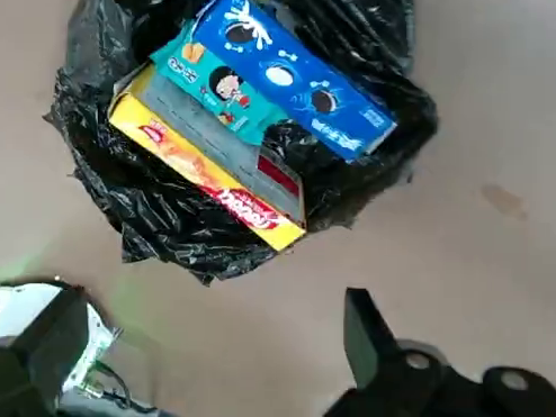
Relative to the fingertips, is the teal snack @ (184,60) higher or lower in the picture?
Higher.
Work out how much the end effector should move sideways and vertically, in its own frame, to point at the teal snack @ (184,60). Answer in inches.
Left 1.8 in, up 4.0 in.
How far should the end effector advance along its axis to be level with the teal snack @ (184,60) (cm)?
Approximately 23.4 cm.
